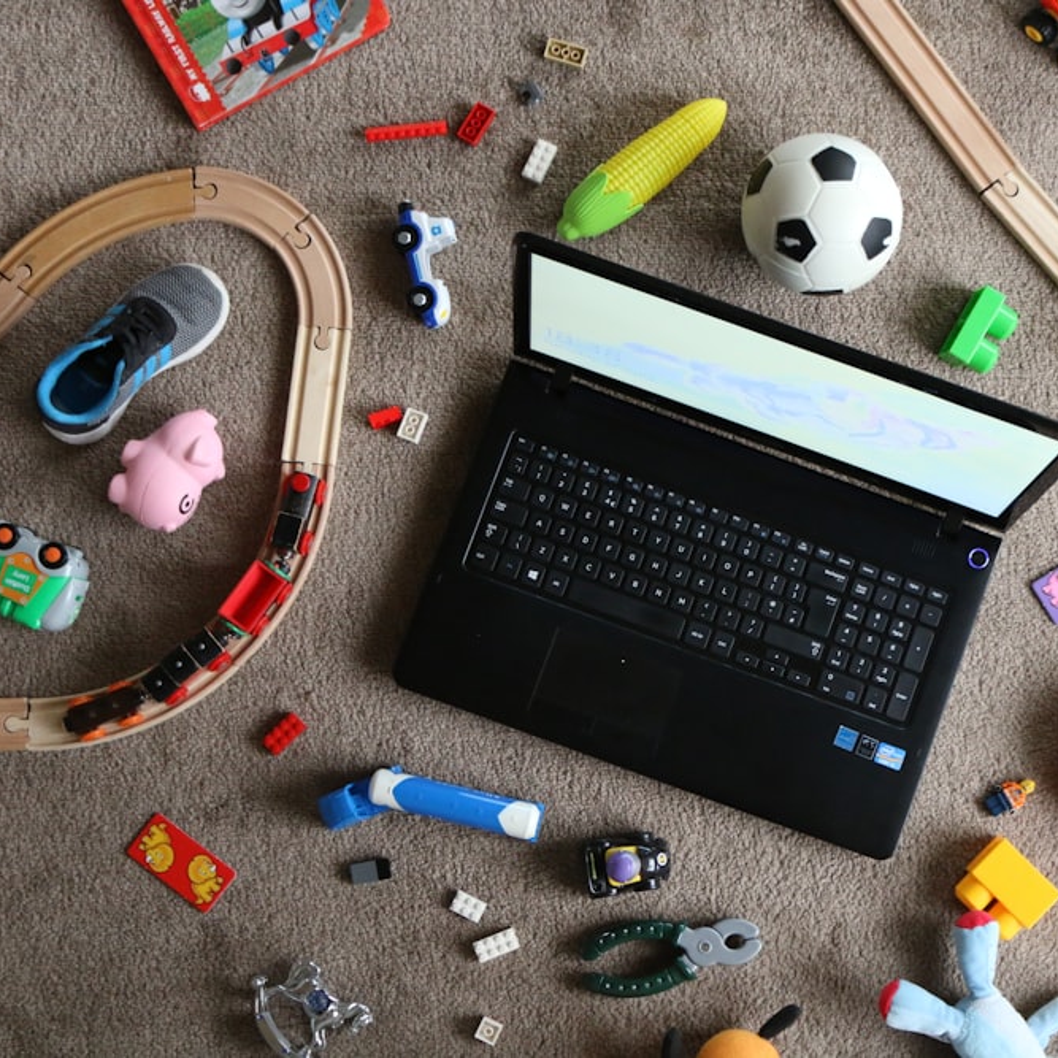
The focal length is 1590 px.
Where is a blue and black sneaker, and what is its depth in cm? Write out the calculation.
Location: (130, 351)
Opposite edges: (45, 425), (216, 276)
Apparent size = sqrt((216 - 45)^2 + (425 - 276)^2) = 227 px
Actual size: about 16.2 cm
Distance = focal length * actual size / apparent size = 1590 * 16.2 / 227 = 113.5 cm
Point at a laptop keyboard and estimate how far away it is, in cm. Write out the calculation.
Location: (708, 578)
Opposite edges: (489, 497), (927, 659)
Apparent size = sqrt((927 - 489)^2 + (659 - 497)^2) = 467 px
Actual size: about 33.0 cm
Distance = focal length * actual size / apparent size = 1590 * 33.0 / 467 = 112.4 cm
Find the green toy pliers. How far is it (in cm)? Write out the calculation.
Location: (686, 946)
Opposite edges: (586, 976), (759, 938)
Apparent size = sqrt((759 - 586)^2 + (976 - 938)^2) = 177 px
Actual size: about 12.6 cm
Distance = focal length * actual size / apparent size = 1590 * 12.6 / 177 = 113.2 cm
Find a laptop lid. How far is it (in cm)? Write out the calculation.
Location: (785, 386)
Opposite edges: (519, 291), (1052, 481)
Apparent size = sqrt((1052 - 519)^2 + (481 - 291)^2) = 566 px
Actual size: about 37.5 cm
Distance = focal length * actual size / apparent size = 1590 * 37.5 / 566 = 105.3 cm
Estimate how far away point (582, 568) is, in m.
1.121
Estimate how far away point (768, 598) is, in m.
1.121
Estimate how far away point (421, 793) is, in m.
1.116
